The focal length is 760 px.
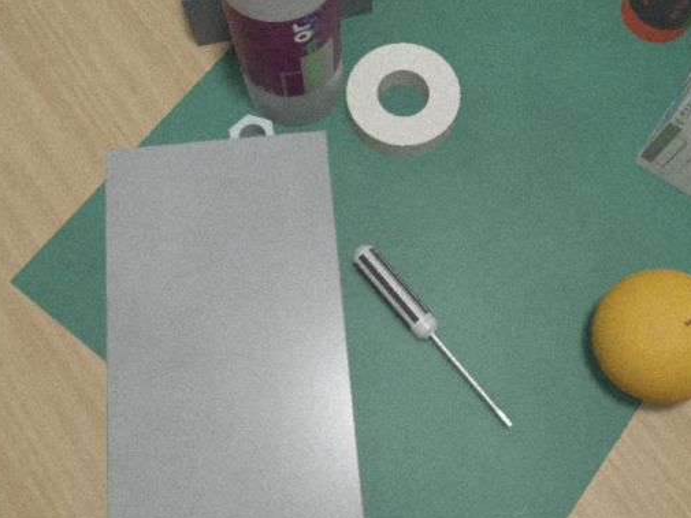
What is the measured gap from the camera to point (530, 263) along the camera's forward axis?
0.442 m

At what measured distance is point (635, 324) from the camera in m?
0.372

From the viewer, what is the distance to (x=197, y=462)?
0.360 m

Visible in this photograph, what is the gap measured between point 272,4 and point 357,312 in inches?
7.02

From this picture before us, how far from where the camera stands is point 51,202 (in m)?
0.458

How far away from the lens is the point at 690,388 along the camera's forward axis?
1.219 feet

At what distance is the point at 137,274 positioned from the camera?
1.262 feet

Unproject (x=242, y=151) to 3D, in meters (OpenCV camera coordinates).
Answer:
(-0.054, -0.058, 0.402)

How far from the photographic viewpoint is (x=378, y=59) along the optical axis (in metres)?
0.459

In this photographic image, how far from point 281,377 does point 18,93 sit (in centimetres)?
26.1

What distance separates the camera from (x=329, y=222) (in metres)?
0.390

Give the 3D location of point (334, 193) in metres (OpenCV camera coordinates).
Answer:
(-0.006, -0.040, 0.456)

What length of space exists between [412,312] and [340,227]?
0.229ft

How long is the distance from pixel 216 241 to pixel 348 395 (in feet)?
0.338

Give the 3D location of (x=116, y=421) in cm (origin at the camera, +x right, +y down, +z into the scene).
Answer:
(-10.9, 7.7, 36.5)

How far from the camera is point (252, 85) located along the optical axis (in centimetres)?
43.7
